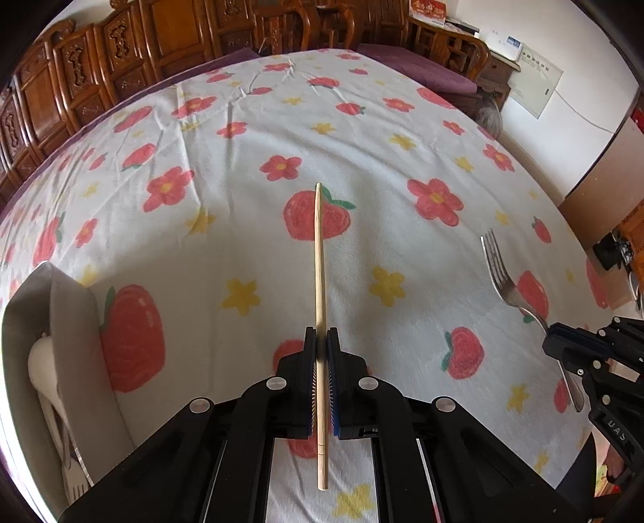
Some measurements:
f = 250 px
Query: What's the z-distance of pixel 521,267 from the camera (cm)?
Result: 16.9 cm
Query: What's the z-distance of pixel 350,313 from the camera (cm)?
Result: 14.7 cm
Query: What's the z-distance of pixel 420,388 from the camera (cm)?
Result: 12.9 cm
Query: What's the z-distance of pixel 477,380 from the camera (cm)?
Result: 13.0 cm
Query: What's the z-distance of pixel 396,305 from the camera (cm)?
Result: 15.0 cm
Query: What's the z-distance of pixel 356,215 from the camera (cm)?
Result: 17.9 cm
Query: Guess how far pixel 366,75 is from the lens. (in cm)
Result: 32.1 cm
